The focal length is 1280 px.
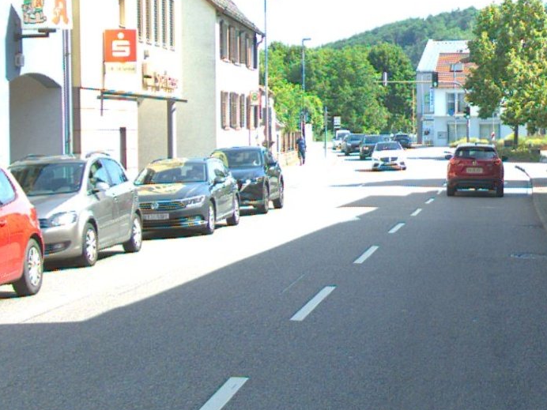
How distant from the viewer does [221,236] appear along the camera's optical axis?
23981 mm

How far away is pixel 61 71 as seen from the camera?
30.1 meters

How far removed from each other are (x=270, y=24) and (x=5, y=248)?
47907 mm

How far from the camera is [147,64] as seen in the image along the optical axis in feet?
124

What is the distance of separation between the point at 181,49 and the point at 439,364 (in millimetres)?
33696

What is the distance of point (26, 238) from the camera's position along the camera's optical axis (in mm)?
14652

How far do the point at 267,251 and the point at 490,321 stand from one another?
7.92 metres

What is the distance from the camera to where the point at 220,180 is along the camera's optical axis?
86.9ft

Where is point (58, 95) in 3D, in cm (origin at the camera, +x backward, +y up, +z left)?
(-3072, 242, 490)

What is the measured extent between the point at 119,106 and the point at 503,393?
27.5m

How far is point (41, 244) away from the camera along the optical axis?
15.3m

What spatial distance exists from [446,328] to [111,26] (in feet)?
78.9

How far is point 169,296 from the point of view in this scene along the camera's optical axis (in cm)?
1372

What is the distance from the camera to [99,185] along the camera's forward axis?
1995 cm

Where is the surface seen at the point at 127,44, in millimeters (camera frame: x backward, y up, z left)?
(-33383, 3908, 3657)

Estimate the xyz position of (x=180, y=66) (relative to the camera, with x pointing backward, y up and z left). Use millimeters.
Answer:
(-42274, 4283, 2953)

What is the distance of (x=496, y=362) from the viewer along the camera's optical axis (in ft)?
31.0
